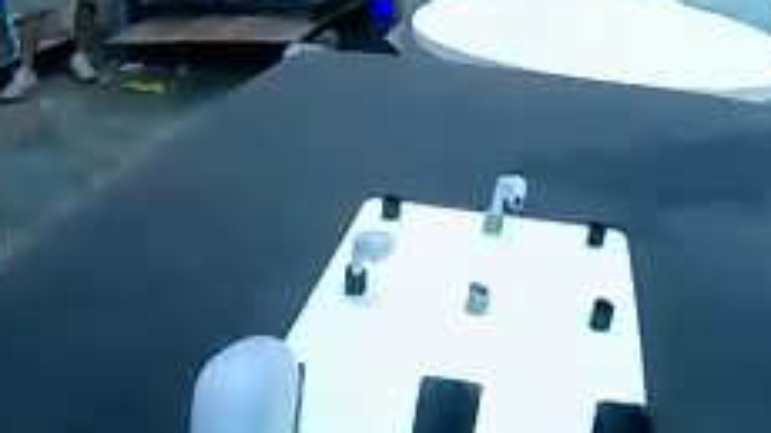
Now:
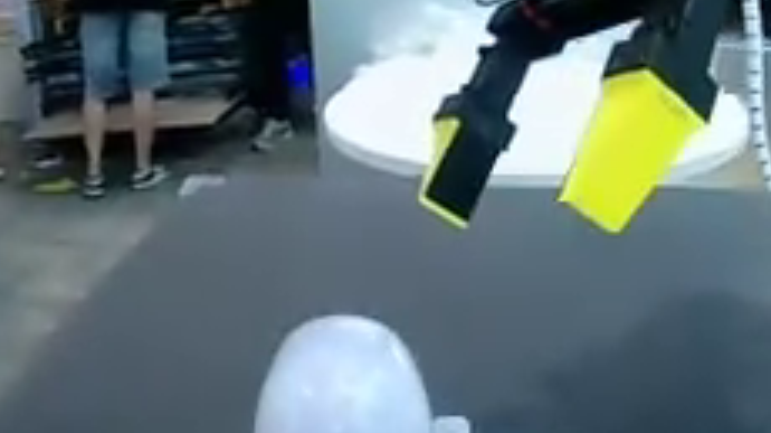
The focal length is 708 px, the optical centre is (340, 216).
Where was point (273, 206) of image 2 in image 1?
[367, 69]
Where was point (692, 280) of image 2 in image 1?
[722, 153]
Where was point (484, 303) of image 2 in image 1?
[544, 144]
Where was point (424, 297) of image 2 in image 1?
[494, 135]
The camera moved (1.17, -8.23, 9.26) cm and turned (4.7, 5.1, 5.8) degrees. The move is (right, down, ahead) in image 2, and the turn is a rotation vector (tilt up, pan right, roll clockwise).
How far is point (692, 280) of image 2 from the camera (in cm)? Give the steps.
In image 1: (722, 153)
Lens distortion: too large to triangulate
Depth by eye ≈ 45.9 cm
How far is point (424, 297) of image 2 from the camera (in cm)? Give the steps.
In image 1: (494, 135)
Lens distortion: small
Without the rotation = (494, 135) rotated by (-4.7, -5.1, -5.8) degrees = (423, 182)
Disparity in y = 182 - 297 = -115 px
Pixels from centre = 182 - 216 = -34 px
Depth = (focal length · move down - pixels from centre · move ahead) / disparity = (708 · (-8.23) - (-34) · 9.26) / (-115) = (-5826.84 - (-314.84)) / (-115) = -5512 / (-115) = 47.9 cm
